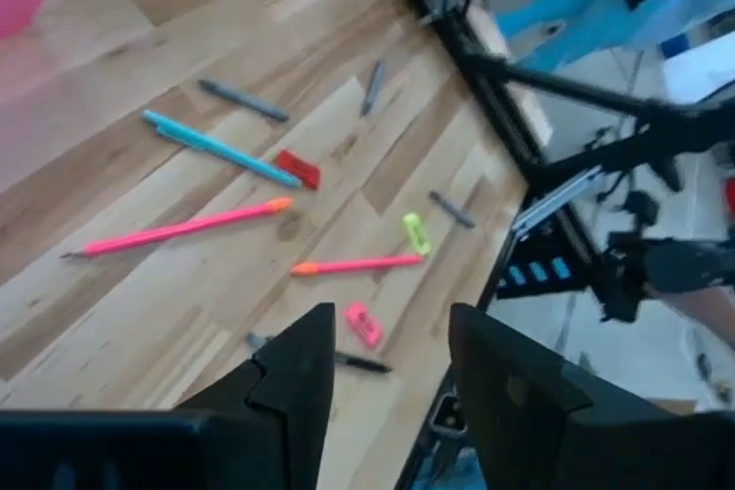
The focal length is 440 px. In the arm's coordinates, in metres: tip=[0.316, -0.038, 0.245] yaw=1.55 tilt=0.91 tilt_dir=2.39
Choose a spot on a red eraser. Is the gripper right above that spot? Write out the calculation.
Red eraser: pixel (291, 164)
Where the gripper would land: (126, 358)
Gap right in the picture ≈ 0.118 m
Gap up in the picture ≈ 0.182 m
Picture right, in the arm's axes = (cos(yaw), sin(yaw)) = (cos(1.55), sin(1.55)) = (0.021, 1.000)
Picture up, in the arm's axes = (-sin(yaw), cos(yaw)) = (-1.000, 0.021)
Move = gap right * picture right + gap up * picture up = 0.118 * (0.021, 1.000) + 0.182 * (-1.000, 0.021) = (-0.180, 0.122) m
Goal = tip + move = (0.316, -0.038) + (-0.180, 0.122) = (0.136, 0.084) m
Distance to move = sqrt((-0.180)^2 + 0.122^2) = 0.217 m
Lined up (within 0.02 m)? 0.217 >= 0.02, so no
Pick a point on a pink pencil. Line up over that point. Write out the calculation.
Pink pencil: pixel (106, 245)
Where the gripper would land: (126, 358)
Gap right in the picture ≈ -0.025 m
Gap up in the picture ≈ 0.076 m
Picture right, in the arm's axes = (cos(yaw), sin(yaw)) = (cos(1.55), sin(1.55)) = (0.021, 1.000)
Picture up, in the arm's axes = (-sin(yaw), cos(yaw)) = (-1.000, 0.021)
Move = gap right * picture right + gap up * picture up = -0.025 * (0.021, 1.000) + 0.076 * (-1.000, 0.021) = (-0.077, -0.023) m
Goal = tip + move = (0.316, -0.038) + (-0.077, -0.023) = (0.239, -0.061) m
Distance to move = sqrt((-0.077)^2 + (-0.023)^2) = 0.080 m
Lined up already (within 0.02 m)? 0.080 >= 0.02, so no
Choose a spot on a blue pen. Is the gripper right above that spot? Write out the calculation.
Blue pen: pixel (173, 129)
Where the gripper would land: (126, 358)
Gap right in the picture ≈ 0.007 m
Gap up in the picture ≈ 0.176 m
Picture right, in the arm's axes = (cos(yaw), sin(yaw)) = (cos(1.55), sin(1.55)) = (0.021, 1.000)
Picture up, in the arm's axes = (-sin(yaw), cos(yaw)) = (-1.000, 0.021)
Move = gap right * picture right + gap up * picture up = 0.007 * (0.021, 1.000) + 0.176 * (-1.000, 0.021) = (-0.176, 0.011) m
Goal = tip + move = (0.316, -0.038) + (-0.176, 0.011) = (0.140, -0.027) m
Distance to move = sqrt((-0.176)^2 + 0.011^2) = 0.176 m
Lined up (within 0.02 m)? 0.176 >= 0.02, so no
